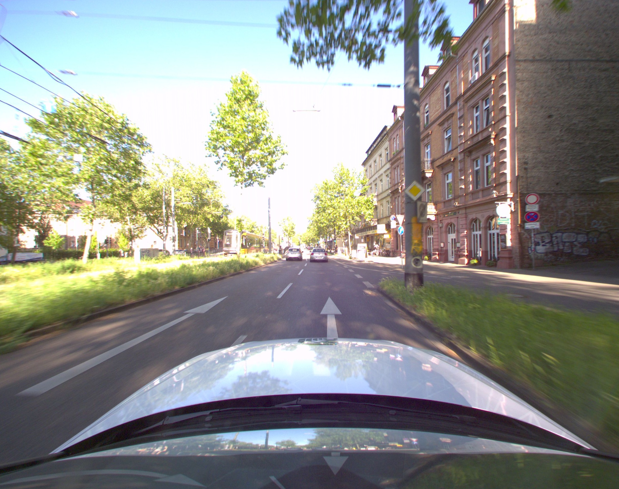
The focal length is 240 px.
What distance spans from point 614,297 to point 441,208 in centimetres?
1521

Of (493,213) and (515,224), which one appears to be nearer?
(515,224)

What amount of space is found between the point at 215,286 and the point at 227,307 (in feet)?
12.0

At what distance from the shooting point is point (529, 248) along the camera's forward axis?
1343 cm

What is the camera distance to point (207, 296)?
7.49 meters

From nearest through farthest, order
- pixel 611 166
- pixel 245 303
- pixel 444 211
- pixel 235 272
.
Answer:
pixel 245 303 < pixel 235 272 < pixel 611 166 < pixel 444 211

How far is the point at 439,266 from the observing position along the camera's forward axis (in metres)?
17.2

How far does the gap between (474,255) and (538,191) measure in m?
5.46

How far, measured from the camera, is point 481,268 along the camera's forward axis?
1501 centimetres

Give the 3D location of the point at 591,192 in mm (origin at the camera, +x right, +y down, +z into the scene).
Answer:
(16113, -2905, 13515)

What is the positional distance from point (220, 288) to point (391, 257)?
25.7 metres

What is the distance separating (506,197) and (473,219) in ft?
10.6

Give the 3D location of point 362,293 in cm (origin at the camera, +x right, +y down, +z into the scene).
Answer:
(174, 159, 795)

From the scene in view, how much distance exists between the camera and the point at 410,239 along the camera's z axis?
27091 millimetres

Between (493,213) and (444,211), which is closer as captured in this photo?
(493,213)

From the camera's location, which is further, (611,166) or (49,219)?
(49,219)

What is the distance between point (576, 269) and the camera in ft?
38.7

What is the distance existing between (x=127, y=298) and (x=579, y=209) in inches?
849

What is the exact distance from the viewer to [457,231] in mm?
18790

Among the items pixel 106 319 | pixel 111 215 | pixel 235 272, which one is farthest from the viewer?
pixel 111 215

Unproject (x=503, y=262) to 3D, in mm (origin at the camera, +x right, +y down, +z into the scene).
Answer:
(11556, 1074, 14207)

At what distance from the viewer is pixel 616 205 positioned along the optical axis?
533 inches

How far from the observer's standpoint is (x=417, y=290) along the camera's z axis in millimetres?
5986
